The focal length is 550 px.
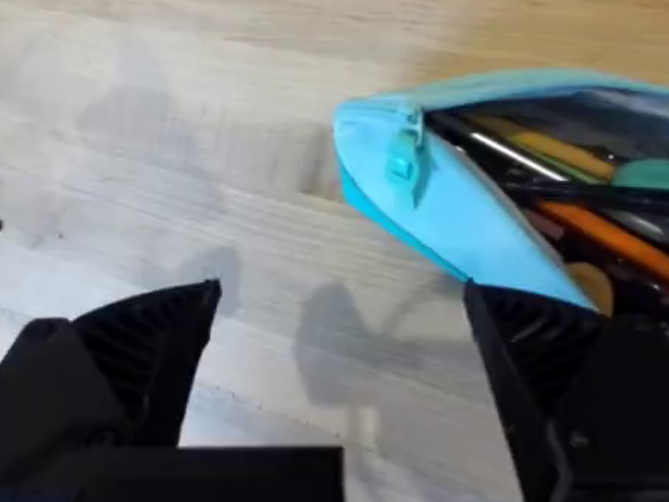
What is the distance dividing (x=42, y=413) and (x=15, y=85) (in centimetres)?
40.6

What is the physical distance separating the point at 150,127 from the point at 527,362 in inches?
13.15

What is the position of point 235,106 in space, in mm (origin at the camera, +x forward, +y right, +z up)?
(374, -68, 99)

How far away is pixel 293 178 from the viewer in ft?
1.17

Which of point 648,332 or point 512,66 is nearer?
point 648,332

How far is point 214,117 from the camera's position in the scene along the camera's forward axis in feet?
1.24

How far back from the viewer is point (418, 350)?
324 millimetres

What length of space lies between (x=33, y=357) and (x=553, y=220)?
0.757 feet

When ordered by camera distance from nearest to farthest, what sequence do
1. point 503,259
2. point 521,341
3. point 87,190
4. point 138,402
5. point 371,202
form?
point 138,402
point 521,341
point 503,259
point 371,202
point 87,190

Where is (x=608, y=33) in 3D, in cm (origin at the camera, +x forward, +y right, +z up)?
(31.0, 15.7, 12.4)

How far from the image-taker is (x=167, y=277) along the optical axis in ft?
1.24

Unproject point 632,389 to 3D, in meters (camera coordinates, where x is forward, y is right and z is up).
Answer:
(0.120, 0.065, -0.030)

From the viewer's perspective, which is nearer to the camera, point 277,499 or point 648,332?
point 277,499

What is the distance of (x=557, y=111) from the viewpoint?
10.81 inches

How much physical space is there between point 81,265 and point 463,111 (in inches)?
11.32

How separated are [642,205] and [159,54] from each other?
33.0 cm

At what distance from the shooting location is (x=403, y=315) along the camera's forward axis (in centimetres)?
32.8

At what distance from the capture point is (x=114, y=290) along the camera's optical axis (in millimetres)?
388

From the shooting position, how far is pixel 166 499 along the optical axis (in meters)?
0.09

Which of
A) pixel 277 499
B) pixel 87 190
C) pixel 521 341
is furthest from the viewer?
pixel 87 190

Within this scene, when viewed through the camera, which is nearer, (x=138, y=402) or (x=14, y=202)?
(x=138, y=402)

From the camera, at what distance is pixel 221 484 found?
0.309ft

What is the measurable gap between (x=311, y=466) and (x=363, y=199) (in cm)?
22.8
